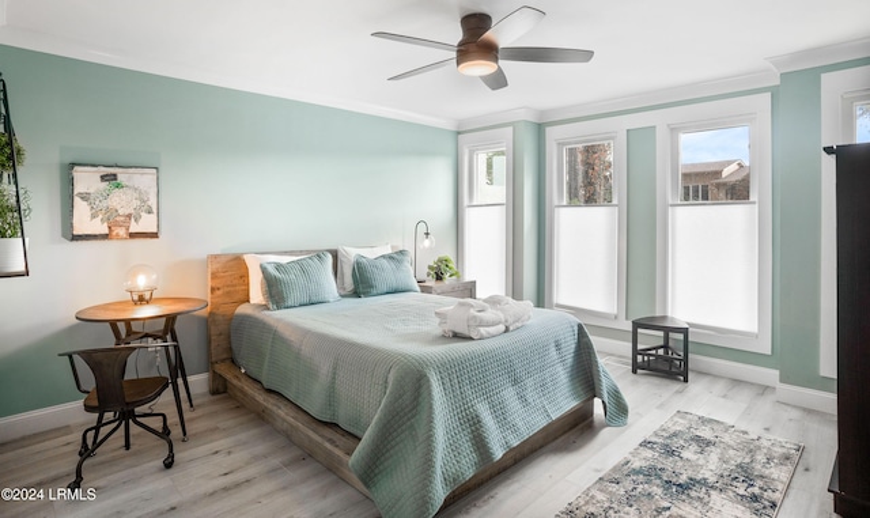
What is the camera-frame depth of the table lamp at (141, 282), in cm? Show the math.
Edges: (141, 264), (141, 304)
Actual span across the line of sight ≈ 27.6 cm
Span in pixels = 304 − 264 = 40 px
Focal length ≈ 480 px
Depth = focal length × actual span / span in pixels = 480 × 27.6 / 40 = 331.2 cm
